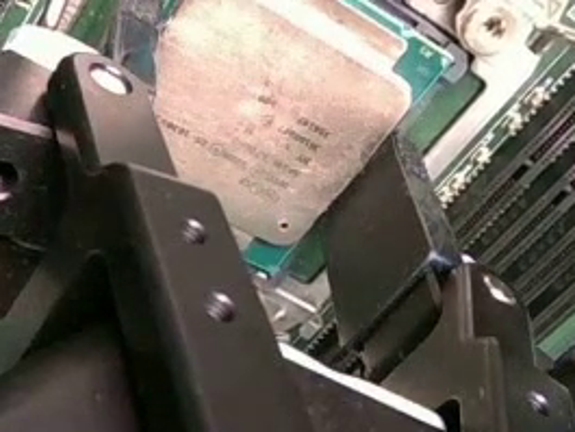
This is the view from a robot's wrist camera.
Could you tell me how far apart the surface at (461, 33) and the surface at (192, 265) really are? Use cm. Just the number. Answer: 7.9
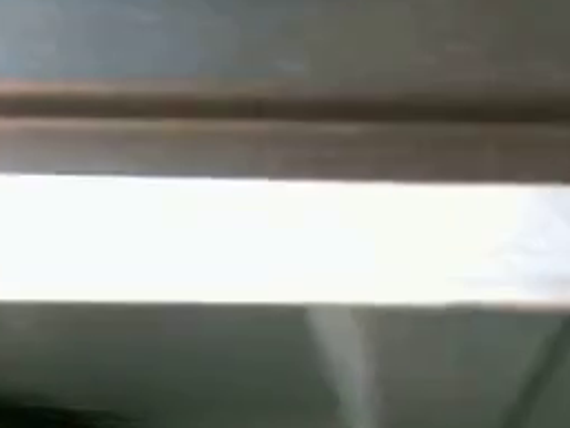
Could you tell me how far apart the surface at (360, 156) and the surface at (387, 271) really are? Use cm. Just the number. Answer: 0.6
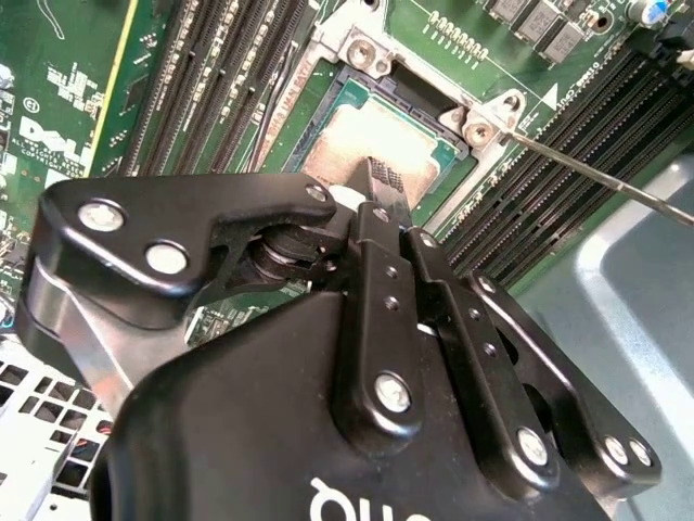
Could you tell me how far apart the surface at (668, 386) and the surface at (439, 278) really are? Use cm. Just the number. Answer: 7.9
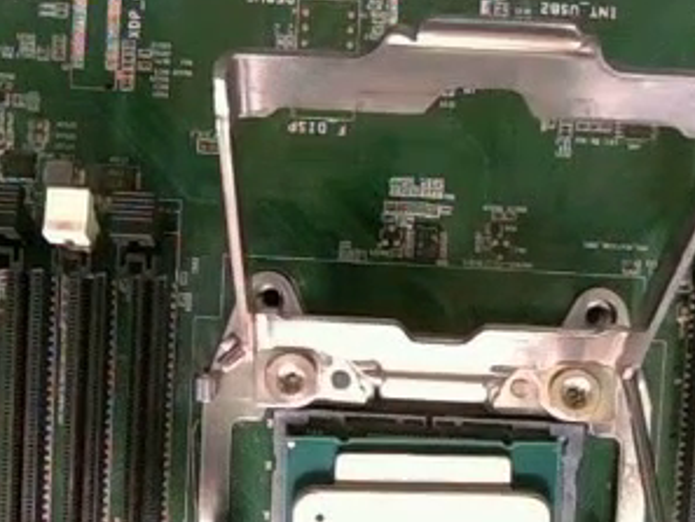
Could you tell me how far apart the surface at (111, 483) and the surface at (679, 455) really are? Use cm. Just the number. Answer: 9.7
